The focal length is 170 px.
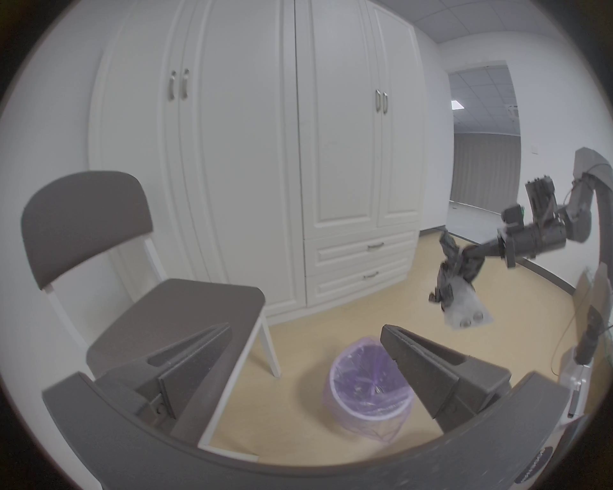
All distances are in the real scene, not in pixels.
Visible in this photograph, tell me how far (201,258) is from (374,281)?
3.003 feet

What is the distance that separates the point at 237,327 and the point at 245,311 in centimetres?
4.4

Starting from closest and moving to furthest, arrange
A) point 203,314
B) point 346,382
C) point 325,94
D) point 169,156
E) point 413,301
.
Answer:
point 203,314
point 346,382
point 169,156
point 325,94
point 413,301

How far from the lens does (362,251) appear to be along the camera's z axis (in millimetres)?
824

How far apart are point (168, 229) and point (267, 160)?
0.421 m

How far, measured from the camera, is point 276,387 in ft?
1.666

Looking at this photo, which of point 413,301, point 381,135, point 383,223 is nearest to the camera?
point 381,135

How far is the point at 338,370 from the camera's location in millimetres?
373

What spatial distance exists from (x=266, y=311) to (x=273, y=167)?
63.0 centimetres

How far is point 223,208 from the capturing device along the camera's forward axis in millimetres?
525

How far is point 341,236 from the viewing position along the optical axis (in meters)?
0.740

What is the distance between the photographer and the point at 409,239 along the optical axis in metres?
0.942

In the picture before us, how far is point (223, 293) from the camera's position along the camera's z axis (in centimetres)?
37.9

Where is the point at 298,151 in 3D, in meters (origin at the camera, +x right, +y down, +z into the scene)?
(-0.028, -0.335, 0.541)

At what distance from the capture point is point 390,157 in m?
0.683

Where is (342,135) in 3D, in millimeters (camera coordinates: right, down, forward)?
(144, -436, 571)

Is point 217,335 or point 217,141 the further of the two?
point 217,141

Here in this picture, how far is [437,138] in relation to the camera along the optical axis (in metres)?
1.419

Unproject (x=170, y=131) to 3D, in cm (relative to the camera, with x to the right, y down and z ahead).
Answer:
(-42.9, -36.2, 36.3)

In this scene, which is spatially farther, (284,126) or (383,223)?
(383,223)

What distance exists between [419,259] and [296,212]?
134.8cm

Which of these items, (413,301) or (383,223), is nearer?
(383,223)

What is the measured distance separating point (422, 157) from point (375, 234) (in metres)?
0.548
